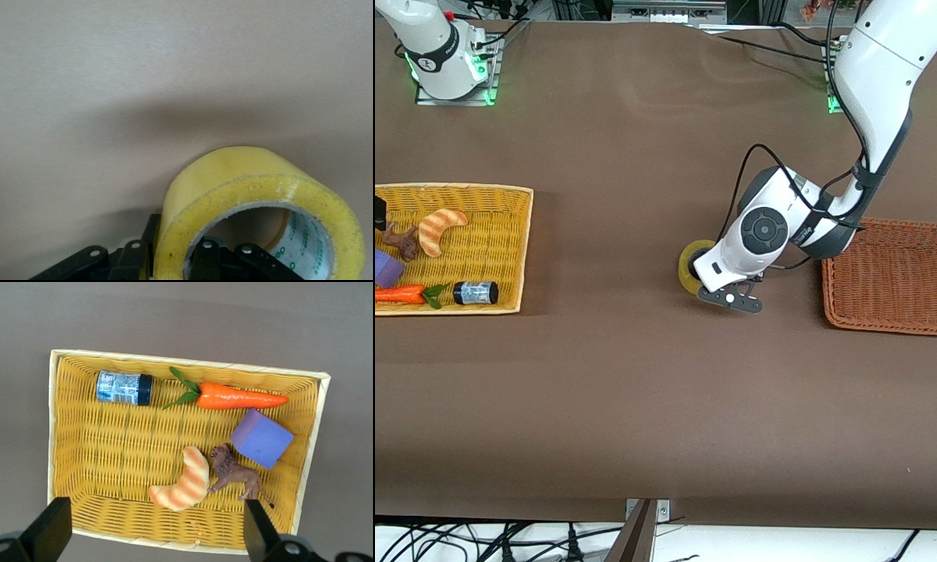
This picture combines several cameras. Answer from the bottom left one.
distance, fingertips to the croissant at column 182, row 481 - 32.0cm.
